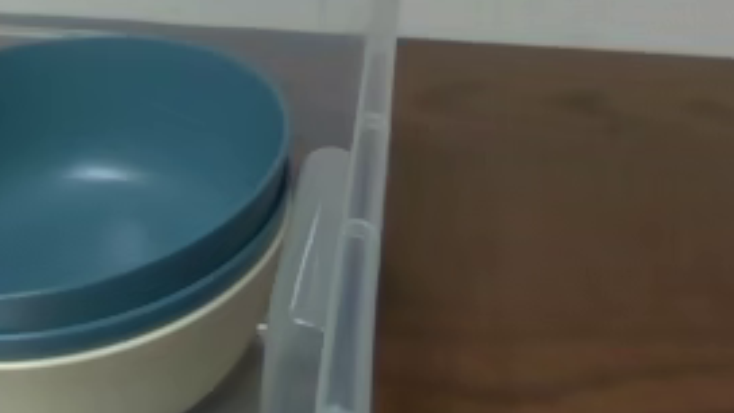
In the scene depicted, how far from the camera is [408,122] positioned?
529mm

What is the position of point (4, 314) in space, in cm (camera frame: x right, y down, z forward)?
(-9.6, 2.9, 22.7)

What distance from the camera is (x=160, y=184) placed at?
1.150ft

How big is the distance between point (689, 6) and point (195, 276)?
1.498 ft

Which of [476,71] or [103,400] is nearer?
[103,400]

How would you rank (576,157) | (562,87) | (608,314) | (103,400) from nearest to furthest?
1. (103,400)
2. (608,314)
3. (576,157)
4. (562,87)

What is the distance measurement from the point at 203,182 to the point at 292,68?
0.063 m

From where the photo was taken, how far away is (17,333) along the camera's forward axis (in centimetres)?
23.2

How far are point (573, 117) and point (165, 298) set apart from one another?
0.356 meters

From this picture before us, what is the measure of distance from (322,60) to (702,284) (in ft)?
0.654

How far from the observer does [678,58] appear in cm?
61.6

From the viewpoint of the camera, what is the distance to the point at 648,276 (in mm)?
414

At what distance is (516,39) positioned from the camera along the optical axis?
2.022ft

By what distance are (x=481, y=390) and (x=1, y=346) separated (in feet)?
0.613

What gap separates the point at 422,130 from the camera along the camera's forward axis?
1.705 feet

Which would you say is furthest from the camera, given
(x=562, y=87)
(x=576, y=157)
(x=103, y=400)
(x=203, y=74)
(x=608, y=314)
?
(x=562, y=87)

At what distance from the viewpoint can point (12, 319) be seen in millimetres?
229

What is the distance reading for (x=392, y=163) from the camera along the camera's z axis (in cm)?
48.9

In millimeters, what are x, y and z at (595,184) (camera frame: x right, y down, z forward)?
(120, -12, 477)

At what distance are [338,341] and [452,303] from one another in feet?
0.758

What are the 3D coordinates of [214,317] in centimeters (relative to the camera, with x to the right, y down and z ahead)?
(-4.6, 3.2, 25.9)
